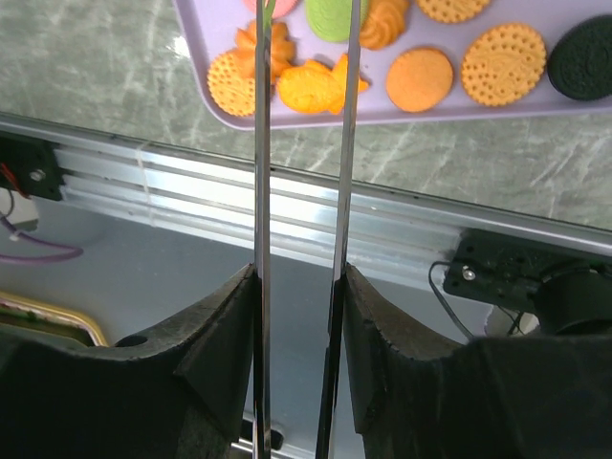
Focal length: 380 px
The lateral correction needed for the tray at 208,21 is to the left.
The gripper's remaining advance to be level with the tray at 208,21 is 20.6cm.
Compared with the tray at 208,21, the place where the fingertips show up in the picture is lower.
